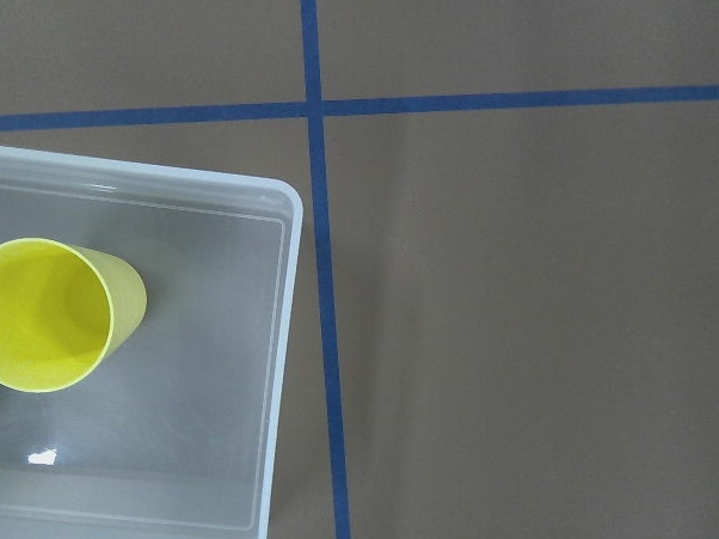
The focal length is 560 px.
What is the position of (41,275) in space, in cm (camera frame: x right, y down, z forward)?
(-18.3, 0.3, 31.9)

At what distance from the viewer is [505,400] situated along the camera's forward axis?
1.219 ft

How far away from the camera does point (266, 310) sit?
1.182ft

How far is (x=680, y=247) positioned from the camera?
37.2 cm

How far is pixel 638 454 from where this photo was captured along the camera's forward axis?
1.240 ft

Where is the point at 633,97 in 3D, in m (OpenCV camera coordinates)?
(0.180, -0.113, 0.366)

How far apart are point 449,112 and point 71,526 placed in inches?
14.23

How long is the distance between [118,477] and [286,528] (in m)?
0.115

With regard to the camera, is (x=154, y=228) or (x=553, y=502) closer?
(x=154, y=228)

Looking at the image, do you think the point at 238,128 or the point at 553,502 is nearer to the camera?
the point at 238,128

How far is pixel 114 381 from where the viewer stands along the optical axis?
0.357 m

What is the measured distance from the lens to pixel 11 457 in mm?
356

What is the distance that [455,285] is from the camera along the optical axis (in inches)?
14.41

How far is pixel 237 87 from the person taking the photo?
0.353m

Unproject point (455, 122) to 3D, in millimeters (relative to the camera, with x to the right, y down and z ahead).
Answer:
(62, -95, 361)

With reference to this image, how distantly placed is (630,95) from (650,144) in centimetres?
3.5

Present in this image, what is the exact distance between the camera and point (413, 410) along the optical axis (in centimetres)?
36.9

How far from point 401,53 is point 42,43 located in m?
0.225

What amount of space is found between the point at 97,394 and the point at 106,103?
186 mm

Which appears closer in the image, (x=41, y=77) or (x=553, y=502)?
(x=41, y=77)

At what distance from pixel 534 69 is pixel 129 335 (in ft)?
1.002
